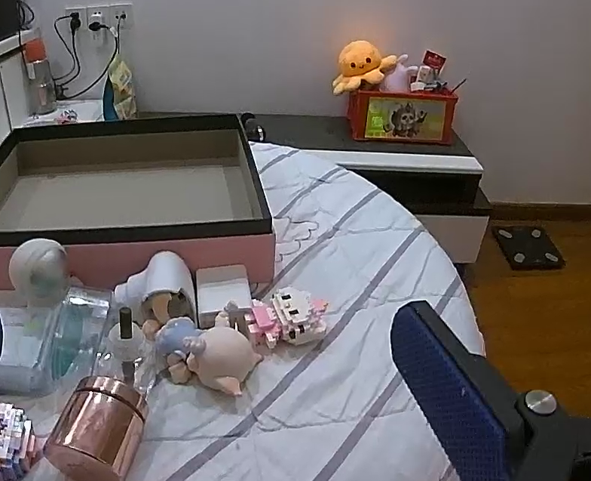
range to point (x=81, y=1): 51.1 inches.
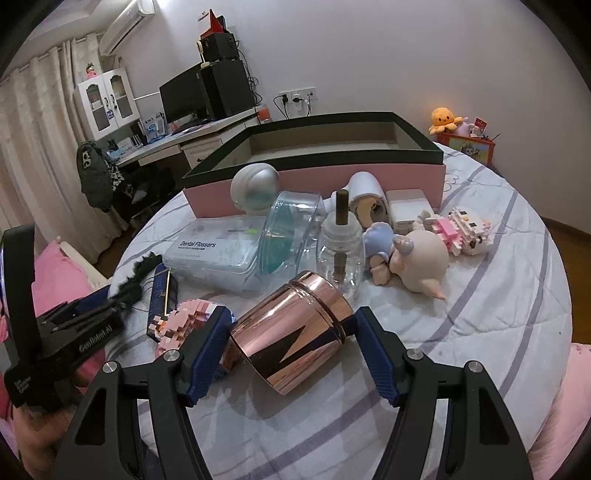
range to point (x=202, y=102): 49.3 inches.
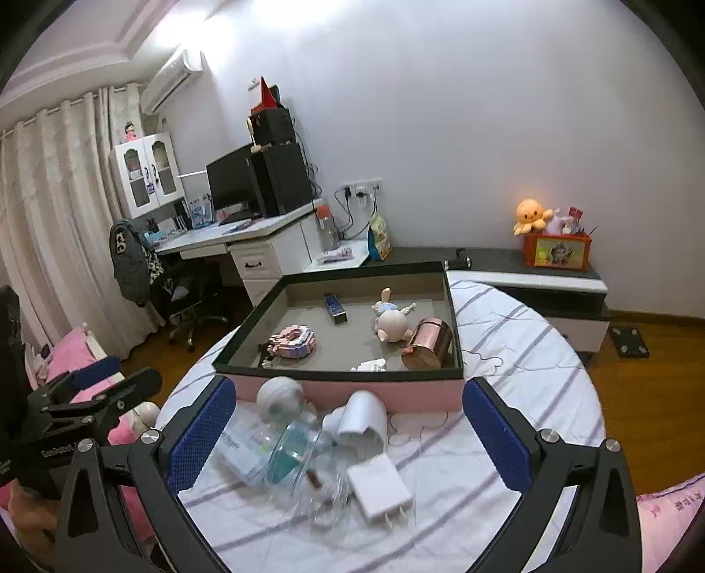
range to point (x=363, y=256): 54.0 inches.
